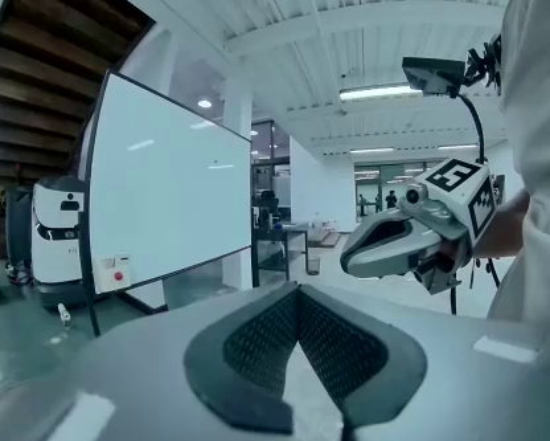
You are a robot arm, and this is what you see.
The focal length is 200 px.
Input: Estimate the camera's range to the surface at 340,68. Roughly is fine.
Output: around 189 centimeters
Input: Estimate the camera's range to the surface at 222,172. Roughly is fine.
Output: around 129 centimeters
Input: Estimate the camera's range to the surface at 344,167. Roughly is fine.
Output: around 458 centimeters
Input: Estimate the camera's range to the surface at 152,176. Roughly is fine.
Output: around 83 centimeters
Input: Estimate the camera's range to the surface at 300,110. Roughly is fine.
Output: around 306 centimeters
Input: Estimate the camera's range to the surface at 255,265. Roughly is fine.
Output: around 246 centimeters
